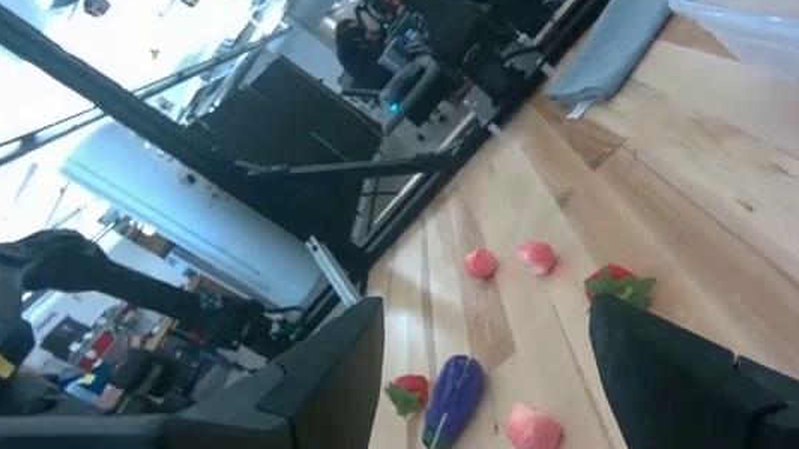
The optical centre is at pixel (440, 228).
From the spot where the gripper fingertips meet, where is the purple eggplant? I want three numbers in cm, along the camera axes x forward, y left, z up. (25.9, -0.2, -10.0)
